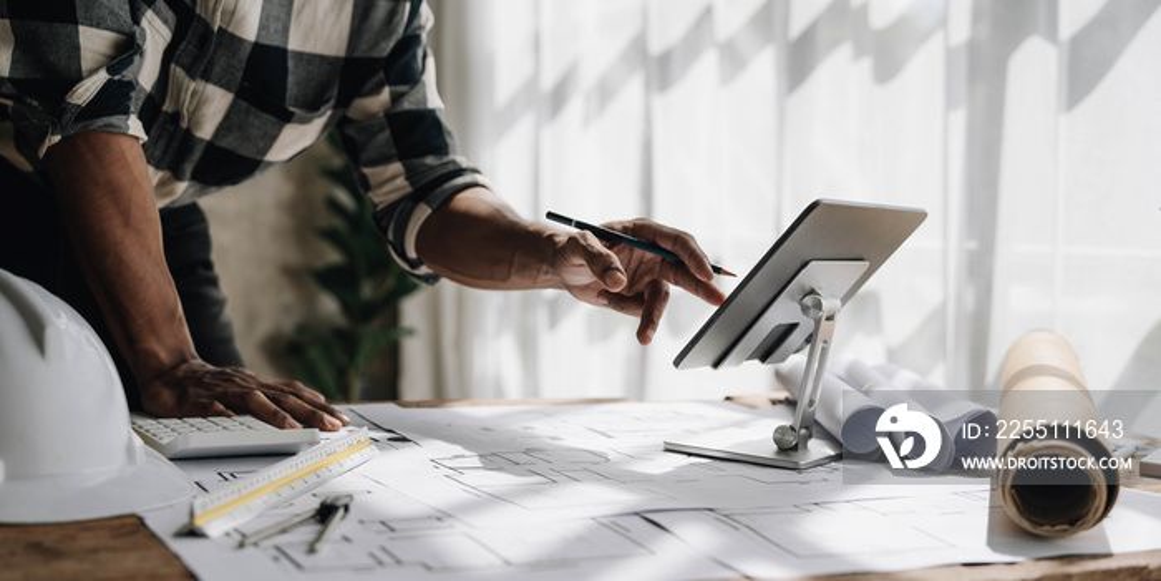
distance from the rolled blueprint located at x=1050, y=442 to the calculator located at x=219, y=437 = 2 feet
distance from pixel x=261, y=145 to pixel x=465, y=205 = 1 foot
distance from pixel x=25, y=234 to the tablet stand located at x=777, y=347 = 3 feet
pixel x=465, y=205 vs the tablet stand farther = pixel x=465, y=205
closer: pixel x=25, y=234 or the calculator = the calculator
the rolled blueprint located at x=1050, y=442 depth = 4 feet
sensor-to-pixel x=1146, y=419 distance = 7 feet
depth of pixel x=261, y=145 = 6 feet
